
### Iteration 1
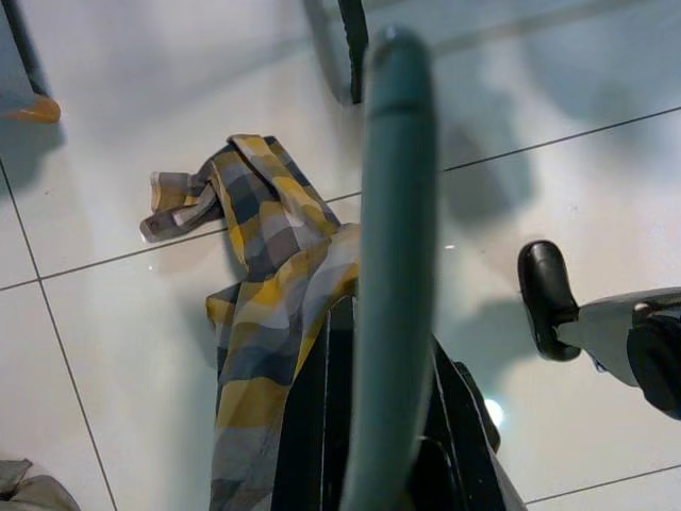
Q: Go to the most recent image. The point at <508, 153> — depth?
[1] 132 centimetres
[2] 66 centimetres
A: 2

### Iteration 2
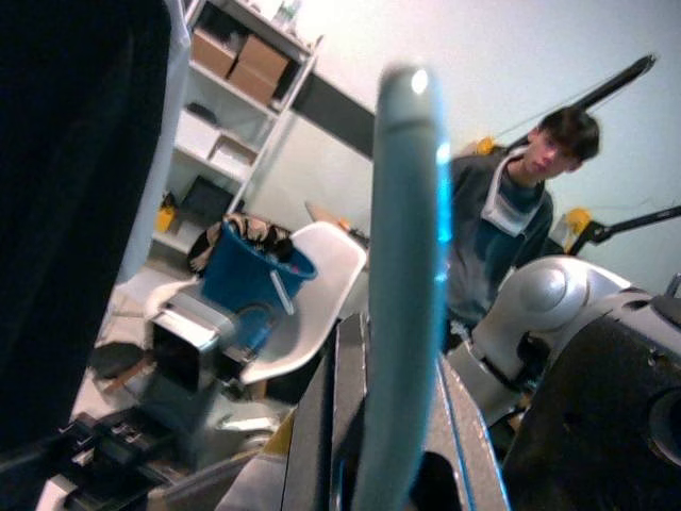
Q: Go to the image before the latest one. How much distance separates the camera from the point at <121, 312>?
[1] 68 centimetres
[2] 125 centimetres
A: 1
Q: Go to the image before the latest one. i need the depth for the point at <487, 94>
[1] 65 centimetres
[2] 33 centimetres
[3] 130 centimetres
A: 1
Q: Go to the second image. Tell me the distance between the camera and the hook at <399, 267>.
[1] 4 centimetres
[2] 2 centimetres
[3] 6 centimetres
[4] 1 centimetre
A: 3
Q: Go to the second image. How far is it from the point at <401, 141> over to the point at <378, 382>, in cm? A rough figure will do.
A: 4 centimetres
